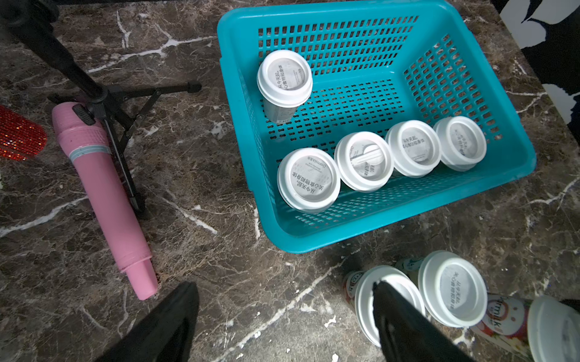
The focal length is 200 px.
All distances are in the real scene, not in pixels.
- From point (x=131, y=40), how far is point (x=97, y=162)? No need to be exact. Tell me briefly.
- distance from point (x=131, y=40) to point (x=97, y=162) is roughly 0.21 m
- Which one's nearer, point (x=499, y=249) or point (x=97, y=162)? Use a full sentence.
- In this photo, of point (x=499, y=249) and point (x=97, y=162), the one closer to the camera is point (x=97, y=162).
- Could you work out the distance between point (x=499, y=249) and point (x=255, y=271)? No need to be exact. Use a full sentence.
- In the real scene, point (x=499, y=249) and point (x=255, y=271) are separated by 0.39 m, point to point.
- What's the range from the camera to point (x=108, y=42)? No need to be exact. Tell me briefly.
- Point (x=108, y=42) appears at a camera distance of 0.31 m.
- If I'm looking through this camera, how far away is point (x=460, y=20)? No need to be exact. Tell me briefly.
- Point (x=460, y=20) appears at a camera distance of 0.29 m.
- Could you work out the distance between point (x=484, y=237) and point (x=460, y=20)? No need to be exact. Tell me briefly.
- The distance from point (x=484, y=237) to point (x=460, y=20) is 0.31 m.
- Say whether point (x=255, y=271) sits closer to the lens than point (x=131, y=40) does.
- yep
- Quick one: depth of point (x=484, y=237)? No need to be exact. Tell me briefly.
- The depth of point (x=484, y=237) is 0.33 m.
